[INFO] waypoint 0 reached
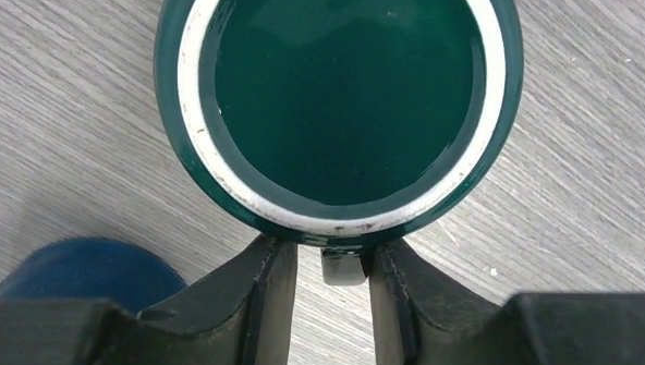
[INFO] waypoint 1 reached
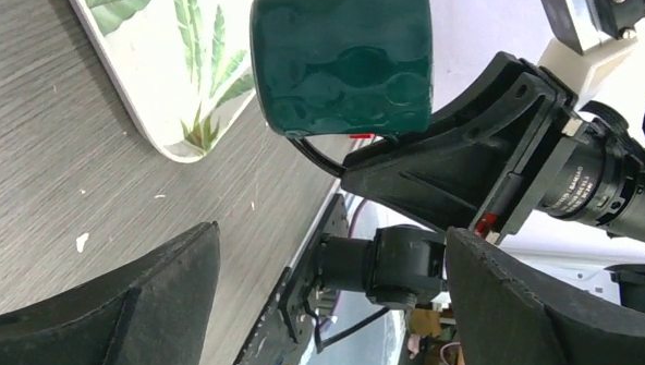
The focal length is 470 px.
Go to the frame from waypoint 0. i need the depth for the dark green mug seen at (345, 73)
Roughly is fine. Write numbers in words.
Eleven centimetres

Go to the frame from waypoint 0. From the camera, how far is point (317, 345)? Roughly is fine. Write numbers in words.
Twenty-three centimetres

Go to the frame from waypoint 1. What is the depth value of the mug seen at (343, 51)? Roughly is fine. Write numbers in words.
Twenty-one centimetres

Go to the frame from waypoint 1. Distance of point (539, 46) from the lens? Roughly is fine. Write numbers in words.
Sixty-four centimetres

